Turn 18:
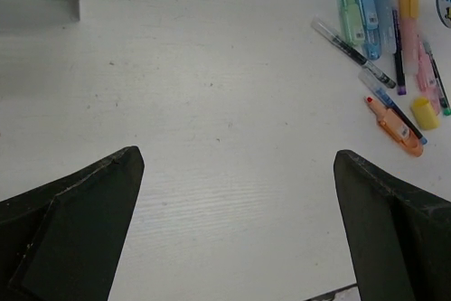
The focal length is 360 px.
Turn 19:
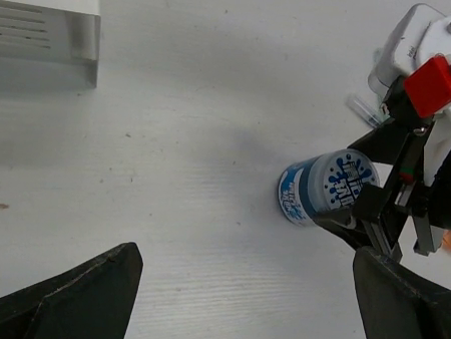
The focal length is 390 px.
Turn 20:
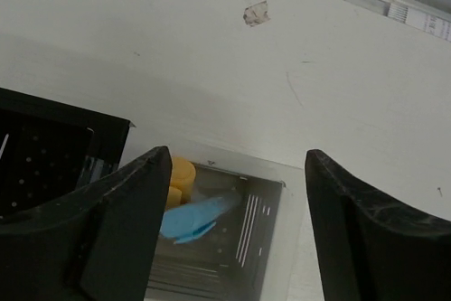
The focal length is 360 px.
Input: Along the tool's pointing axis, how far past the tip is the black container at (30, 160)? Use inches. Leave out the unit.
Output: 2.6
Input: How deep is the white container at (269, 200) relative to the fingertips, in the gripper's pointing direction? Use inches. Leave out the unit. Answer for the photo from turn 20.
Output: 0.7
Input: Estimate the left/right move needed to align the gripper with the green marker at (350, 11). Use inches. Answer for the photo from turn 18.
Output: 4.9 right
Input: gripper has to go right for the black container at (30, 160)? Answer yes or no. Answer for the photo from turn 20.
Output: no
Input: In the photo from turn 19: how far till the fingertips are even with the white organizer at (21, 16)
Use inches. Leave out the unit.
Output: 4.9
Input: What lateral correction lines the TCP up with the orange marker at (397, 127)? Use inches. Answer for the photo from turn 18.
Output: 7.5 right
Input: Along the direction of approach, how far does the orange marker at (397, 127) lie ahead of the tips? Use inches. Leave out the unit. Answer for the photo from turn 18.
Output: 7.6
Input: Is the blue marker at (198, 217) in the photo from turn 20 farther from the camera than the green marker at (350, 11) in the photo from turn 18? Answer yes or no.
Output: no
